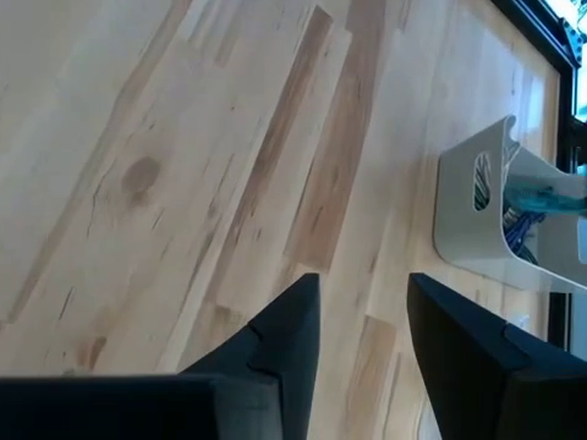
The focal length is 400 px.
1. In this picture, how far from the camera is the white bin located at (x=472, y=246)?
14.0 inches.
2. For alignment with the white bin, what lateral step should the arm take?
Right: 4.6 inches.
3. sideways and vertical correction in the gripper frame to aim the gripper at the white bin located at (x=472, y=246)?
Right: 4.6 inches, then down: 3.6 inches.
